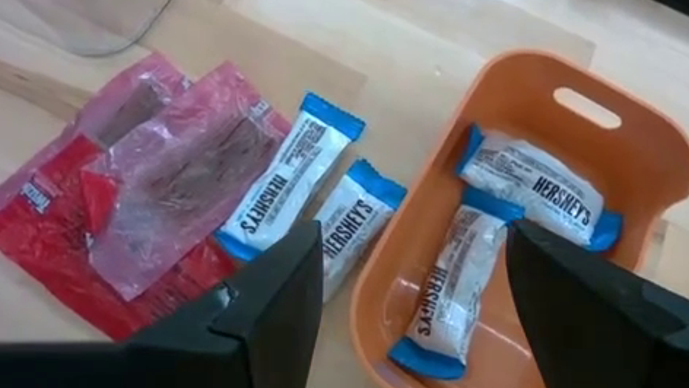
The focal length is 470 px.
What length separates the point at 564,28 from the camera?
273 millimetres

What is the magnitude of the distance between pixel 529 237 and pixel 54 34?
0.276 metres

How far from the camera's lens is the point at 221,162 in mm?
238

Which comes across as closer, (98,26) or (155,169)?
(155,169)

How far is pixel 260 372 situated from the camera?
6.4cm

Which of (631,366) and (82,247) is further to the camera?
(82,247)

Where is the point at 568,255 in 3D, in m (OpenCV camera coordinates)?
(0.041, 0.011, 0.083)

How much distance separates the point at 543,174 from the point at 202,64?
188 millimetres

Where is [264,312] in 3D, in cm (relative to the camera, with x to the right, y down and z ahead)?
(-1.0, 1.6, 6.6)

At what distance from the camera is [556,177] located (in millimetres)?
222

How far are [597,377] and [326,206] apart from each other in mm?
165

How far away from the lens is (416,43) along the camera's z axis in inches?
10.56

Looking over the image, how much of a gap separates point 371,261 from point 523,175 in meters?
0.096

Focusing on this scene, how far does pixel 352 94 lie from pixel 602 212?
14.1cm

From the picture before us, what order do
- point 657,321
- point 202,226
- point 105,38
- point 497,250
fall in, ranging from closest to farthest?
point 657,321
point 497,250
point 202,226
point 105,38

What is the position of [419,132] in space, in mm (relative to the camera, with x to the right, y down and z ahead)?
(41, -34, 253)

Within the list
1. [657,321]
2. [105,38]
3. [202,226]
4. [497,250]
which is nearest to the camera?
[657,321]

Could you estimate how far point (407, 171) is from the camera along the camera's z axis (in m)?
0.246

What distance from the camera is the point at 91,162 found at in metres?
0.234

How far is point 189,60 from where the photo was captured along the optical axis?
0.262 m

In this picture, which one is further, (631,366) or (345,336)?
(345,336)

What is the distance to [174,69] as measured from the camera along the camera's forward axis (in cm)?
25.6
